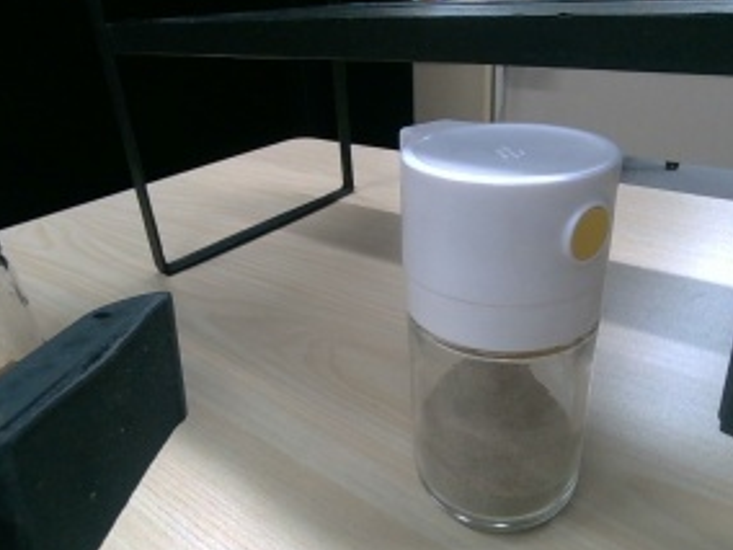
Along the optical axis, what's the offset from pixel (x=471, y=411) to pixel (x=651, y=295)?
Around 15.4 cm
Does pixel (x=517, y=282) lie beyond 30 cm of the camera?
Nope
Find the depth of pixel (x=535, y=200).
Around 13.1 cm
How much distance lies between pixel (x=643, y=427) and pixel (x=535, y=200), point to point?
Around 15.0 cm
Tell me how far into the scene pixel (x=643, y=427) sits, measured from the camera.
Around 23.0 cm
Which is farther away in this picture, pixel (x=414, y=486) or pixel (x=174, y=277)?
Pixel (x=174, y=277)
Calculate the distance from pixel (x=471, y=411) to pixel (x=414, y=486).
Around 6.2 cm
